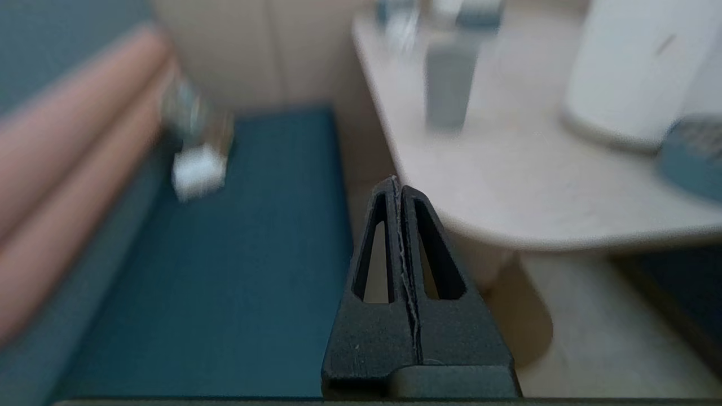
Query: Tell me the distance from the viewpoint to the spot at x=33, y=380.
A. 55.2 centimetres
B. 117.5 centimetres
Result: A. 55.2 centimetres
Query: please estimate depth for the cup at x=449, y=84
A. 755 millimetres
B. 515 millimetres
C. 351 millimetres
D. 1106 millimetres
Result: B. 515 millimetres
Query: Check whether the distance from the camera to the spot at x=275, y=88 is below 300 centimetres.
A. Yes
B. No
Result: A. Yes
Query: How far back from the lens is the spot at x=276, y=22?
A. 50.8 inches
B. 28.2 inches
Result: A. 50.8 inches
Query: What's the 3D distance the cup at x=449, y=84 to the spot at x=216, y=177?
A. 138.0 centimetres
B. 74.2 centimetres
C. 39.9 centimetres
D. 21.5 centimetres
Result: B. 74.2 centimetres
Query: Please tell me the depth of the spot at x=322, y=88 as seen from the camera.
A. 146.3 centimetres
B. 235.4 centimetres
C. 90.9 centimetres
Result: A. 146.3 centimetres
